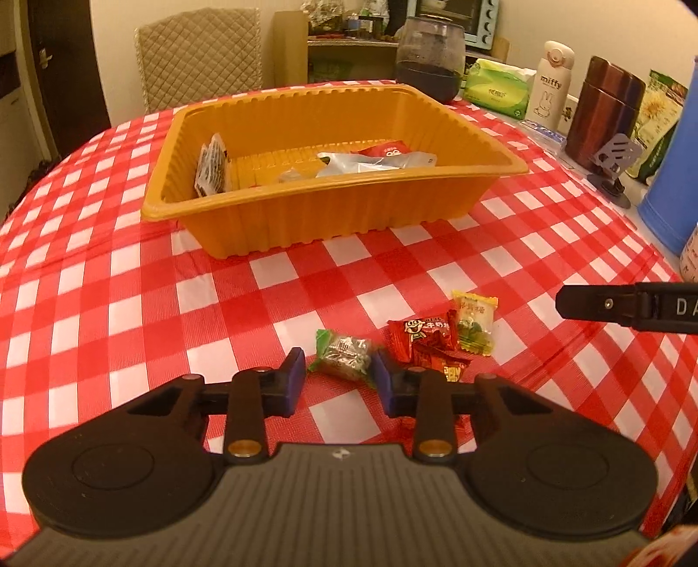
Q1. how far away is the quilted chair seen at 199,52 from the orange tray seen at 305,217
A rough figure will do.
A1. 103 centimetres

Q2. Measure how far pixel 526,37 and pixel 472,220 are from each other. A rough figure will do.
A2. 128 centimetres

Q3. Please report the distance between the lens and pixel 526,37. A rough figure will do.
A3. 89 centimetres

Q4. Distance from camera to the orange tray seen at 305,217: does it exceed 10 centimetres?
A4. yes

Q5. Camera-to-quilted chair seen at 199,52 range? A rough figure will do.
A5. 82 centimetres

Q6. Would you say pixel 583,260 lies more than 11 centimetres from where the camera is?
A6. yes

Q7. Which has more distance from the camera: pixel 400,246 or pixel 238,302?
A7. pixel 400,246

